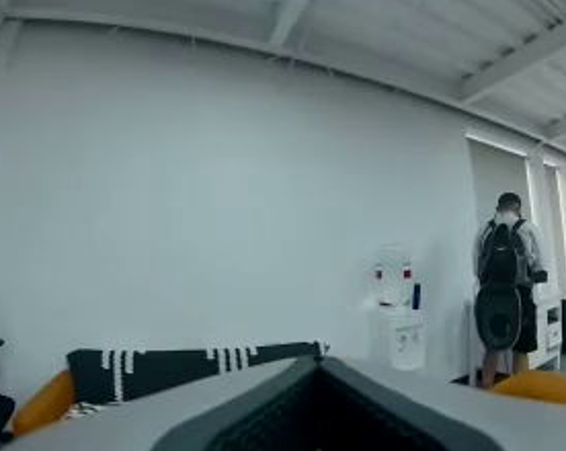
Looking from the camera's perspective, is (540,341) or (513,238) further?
(540,341)

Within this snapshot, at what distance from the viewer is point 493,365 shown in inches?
81.47

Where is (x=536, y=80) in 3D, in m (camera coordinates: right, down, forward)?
(2.533, -1.447, 2.331)

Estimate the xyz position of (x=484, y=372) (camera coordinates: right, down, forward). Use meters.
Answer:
(1.616, 1.234, 2.110)

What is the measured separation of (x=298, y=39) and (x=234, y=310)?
193.8cm

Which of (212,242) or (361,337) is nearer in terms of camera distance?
(212,242)

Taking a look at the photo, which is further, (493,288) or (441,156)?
(441,156)

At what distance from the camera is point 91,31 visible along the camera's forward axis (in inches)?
70.36

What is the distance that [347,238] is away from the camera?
7.204 feet

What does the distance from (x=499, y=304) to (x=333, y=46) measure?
7.616ft

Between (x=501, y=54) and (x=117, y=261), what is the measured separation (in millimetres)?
3315

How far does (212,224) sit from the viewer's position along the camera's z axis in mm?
1914

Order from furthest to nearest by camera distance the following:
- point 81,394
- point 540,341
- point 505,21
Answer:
point 540,341 > point 505,21 > point 81,394

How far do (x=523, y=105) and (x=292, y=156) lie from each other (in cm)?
295.0

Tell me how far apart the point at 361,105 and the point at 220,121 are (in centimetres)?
119.5

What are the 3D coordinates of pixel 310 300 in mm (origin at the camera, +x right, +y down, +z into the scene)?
(181, 504, 2047)

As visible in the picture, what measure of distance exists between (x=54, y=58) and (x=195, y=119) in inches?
42.93

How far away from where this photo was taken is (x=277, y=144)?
2.12 metres

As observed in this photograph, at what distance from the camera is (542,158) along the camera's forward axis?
3423 mm

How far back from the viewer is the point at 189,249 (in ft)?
6.07

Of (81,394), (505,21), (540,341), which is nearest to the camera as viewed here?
(81,394)

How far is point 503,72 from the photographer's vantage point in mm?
2111

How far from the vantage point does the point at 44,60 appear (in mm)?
1664
